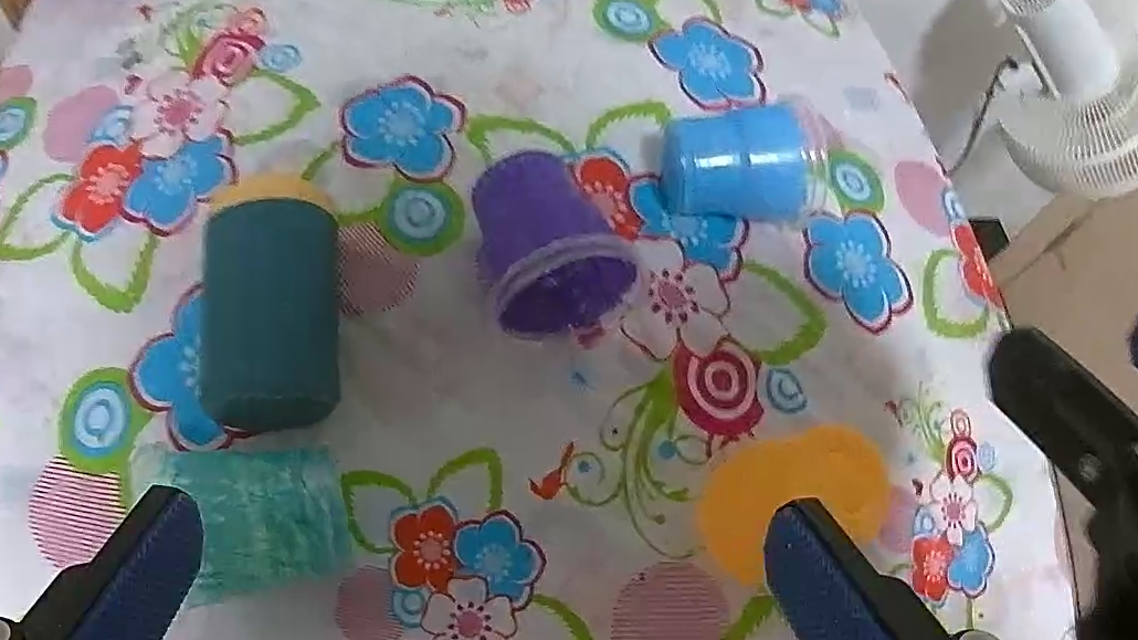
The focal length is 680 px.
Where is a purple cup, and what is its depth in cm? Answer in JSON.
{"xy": [550, 252], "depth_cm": 27.9}
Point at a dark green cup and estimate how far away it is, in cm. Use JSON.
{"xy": [269, 318], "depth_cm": 28.3}
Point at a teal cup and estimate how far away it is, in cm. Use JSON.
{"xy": [263, 517], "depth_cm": 23.8}
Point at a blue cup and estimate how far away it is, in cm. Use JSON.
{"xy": [744, 166], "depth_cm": 33.0}
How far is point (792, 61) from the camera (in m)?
0.446
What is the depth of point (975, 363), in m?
0.342
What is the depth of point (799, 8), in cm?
47.8
